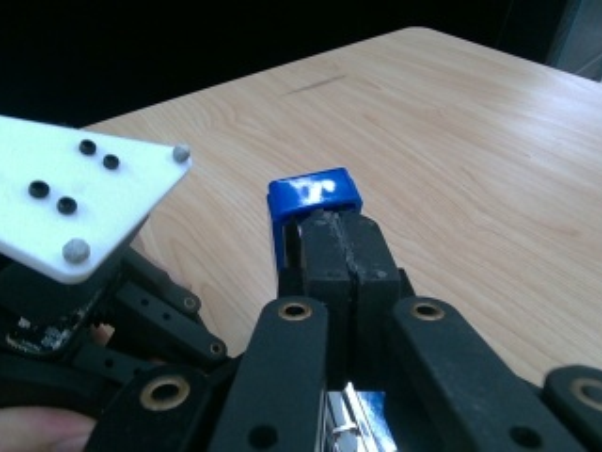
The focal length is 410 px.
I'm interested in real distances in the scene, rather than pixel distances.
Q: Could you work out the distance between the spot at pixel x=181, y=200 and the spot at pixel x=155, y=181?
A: 0.208 m
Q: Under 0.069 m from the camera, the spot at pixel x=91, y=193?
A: no
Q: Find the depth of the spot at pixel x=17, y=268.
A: 0.107 m
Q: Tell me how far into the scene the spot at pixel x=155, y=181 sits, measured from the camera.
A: 0.119 m
